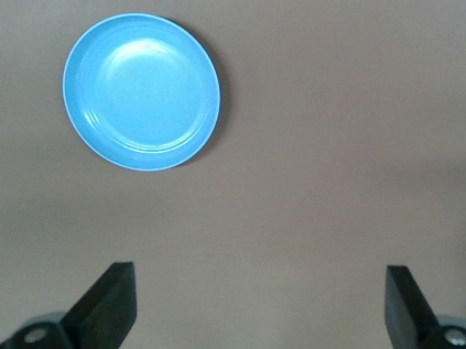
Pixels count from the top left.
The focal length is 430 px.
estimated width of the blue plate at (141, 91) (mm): 199
